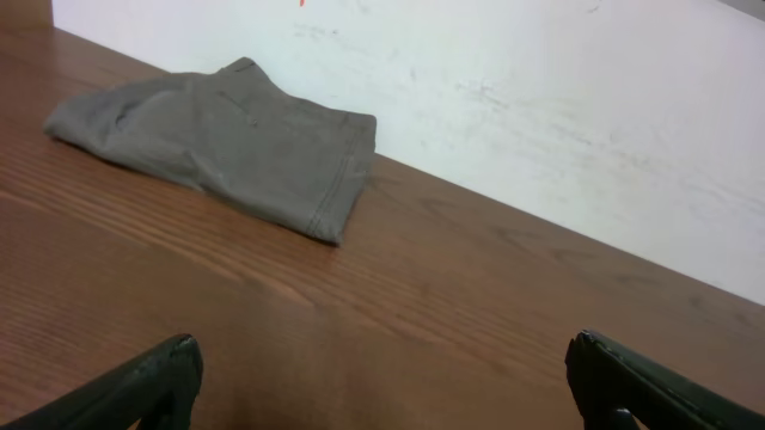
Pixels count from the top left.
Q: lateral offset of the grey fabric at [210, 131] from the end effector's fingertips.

left 18.7 centimetres

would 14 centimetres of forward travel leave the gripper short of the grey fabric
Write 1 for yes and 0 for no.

1

